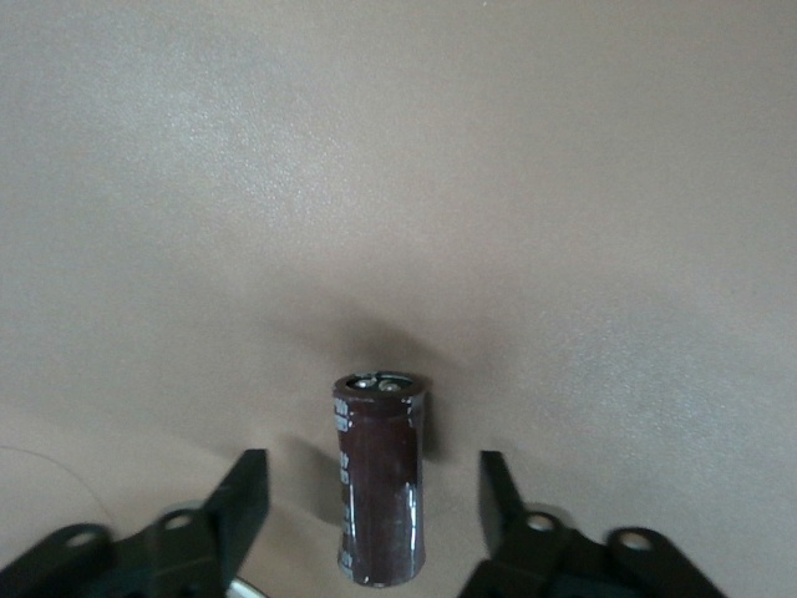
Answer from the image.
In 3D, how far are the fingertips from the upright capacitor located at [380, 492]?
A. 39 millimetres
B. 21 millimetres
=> B
